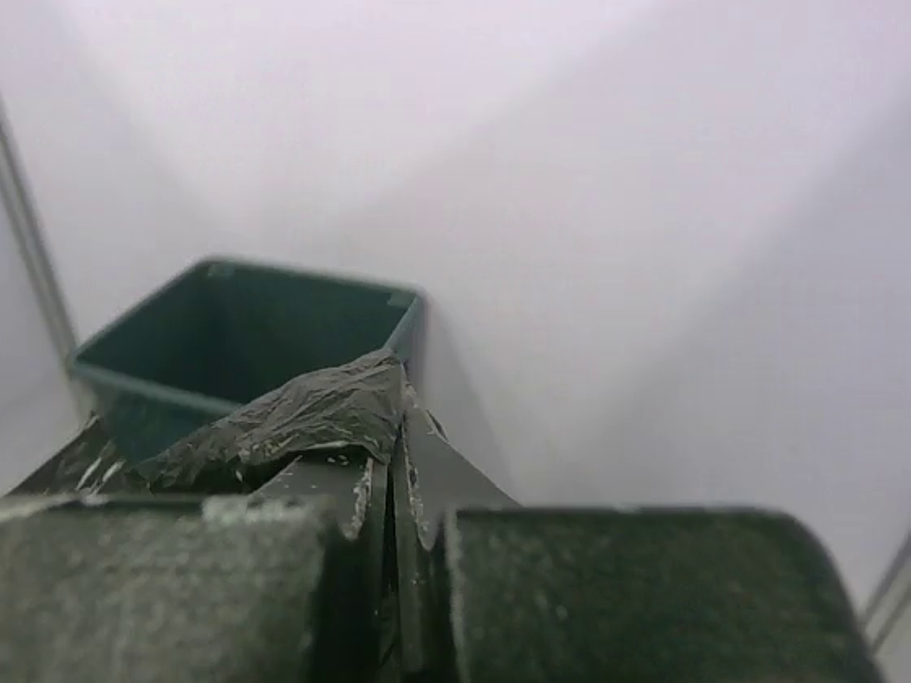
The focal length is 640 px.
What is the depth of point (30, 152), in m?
0.889
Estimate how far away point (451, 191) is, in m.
0.684
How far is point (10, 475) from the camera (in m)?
1.011
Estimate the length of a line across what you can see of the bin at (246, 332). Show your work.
Real span ≈ 36.5 cm
Opposite edges: (87, 385), (411, 289)
Span in the image = √((411 − 87)² + (385 − 289)²) = 338 px
